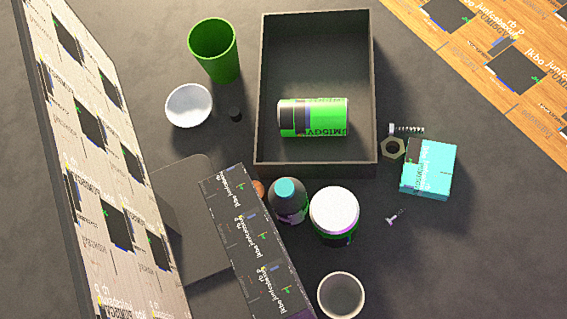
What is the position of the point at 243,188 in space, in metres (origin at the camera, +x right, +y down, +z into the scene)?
(-0.048, 0.034, 0.619)

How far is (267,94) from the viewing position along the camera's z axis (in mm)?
982

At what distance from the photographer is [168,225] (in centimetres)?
82.4

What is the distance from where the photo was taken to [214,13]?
1.07 metres

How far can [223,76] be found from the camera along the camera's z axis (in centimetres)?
97.1

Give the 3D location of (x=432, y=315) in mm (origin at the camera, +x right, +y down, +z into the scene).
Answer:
(228, 238, 814)

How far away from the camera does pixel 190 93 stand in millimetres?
993

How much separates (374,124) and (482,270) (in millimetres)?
282

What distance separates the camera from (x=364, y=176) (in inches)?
35.13

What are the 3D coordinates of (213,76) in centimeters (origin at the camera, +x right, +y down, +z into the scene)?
(-13.1, -15.6, 96.9)

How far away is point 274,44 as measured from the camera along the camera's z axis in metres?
1.02

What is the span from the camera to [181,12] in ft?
3.54

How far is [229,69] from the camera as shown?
0.95 m

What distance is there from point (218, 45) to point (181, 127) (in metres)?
0.17
